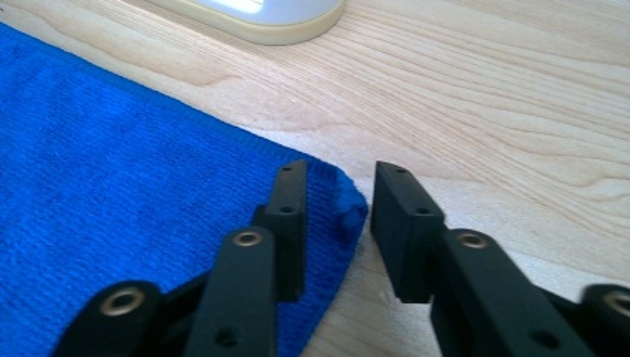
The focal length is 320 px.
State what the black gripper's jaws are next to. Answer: The jaws are next to the corner of the blue towel.
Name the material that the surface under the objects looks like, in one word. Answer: Wood
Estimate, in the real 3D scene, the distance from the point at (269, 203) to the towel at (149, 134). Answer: Around 3.1 in.
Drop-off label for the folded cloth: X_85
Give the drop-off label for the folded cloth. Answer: The drop-off label for the folded cloth is X_85.
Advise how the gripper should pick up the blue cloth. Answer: Pinch it gently by the corner between the jaws and lift it slowly.
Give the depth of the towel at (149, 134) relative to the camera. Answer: Around 5.0 in.
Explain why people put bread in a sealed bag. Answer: A sealed bag keeps bread from drying out too quickly.
